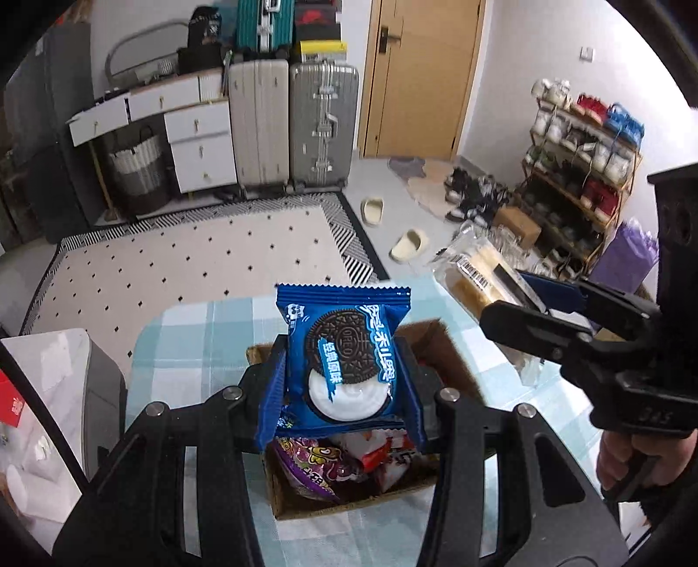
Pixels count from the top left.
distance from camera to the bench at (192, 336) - 36.0 centimetres
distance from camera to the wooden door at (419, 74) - 164.7 centimetres
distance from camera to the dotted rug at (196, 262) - 107.5 centimetres
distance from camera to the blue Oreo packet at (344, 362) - 9.9 centimetres
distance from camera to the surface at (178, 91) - 90.1 centimetres
